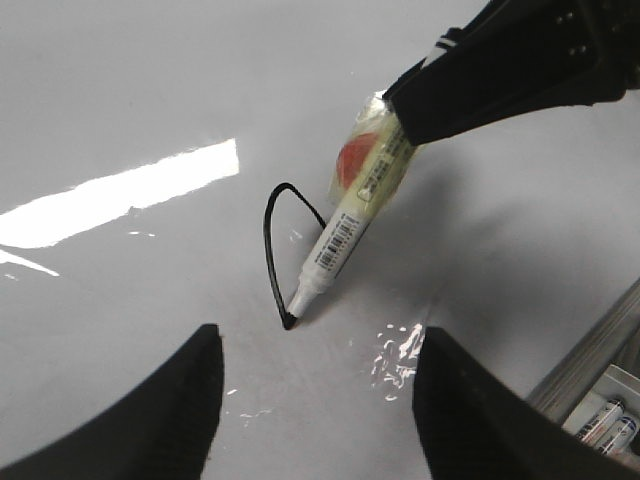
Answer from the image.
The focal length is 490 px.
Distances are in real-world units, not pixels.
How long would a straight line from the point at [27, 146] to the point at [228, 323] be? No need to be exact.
About 10 cm apart.
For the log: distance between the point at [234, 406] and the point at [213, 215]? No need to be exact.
8 cm or so.
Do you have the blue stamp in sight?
nope
